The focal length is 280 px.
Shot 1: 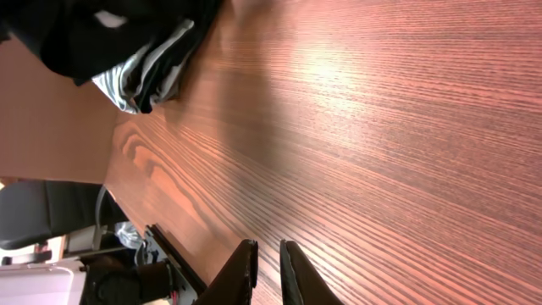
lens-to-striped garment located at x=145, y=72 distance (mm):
505
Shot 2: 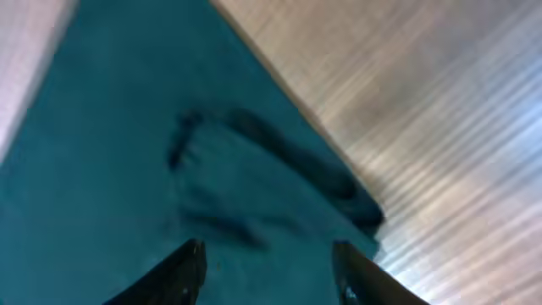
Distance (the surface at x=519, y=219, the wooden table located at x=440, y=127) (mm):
52
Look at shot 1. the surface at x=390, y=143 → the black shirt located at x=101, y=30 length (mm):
391
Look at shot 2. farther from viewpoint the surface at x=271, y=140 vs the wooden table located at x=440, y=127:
surface at x=271, y=140
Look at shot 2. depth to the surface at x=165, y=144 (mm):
182
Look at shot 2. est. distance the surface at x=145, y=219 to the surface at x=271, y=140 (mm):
117
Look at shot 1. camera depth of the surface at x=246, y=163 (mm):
408
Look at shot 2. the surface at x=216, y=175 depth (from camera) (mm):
171
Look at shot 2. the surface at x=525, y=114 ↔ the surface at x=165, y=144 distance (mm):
188
